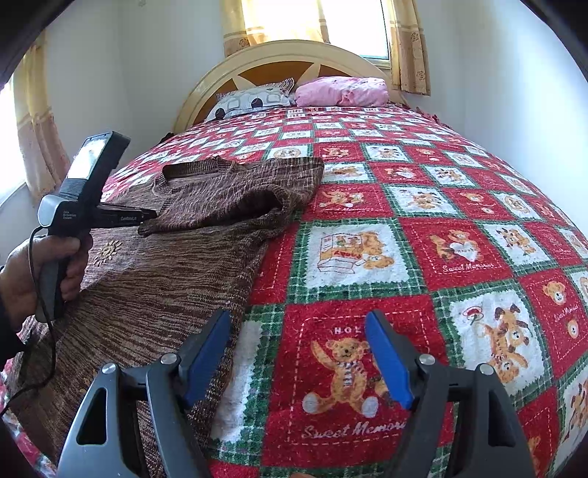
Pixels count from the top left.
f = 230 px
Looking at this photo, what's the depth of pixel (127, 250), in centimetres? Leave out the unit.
22.5
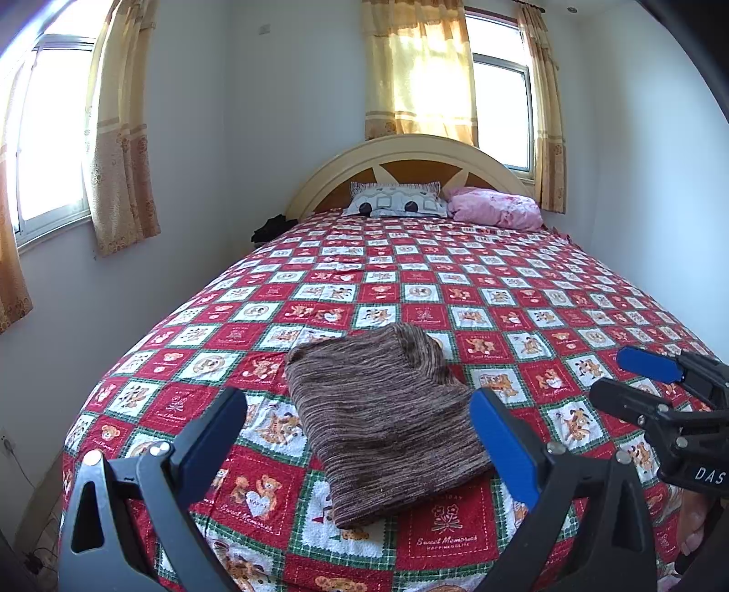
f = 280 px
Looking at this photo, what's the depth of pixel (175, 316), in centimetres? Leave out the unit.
58.8
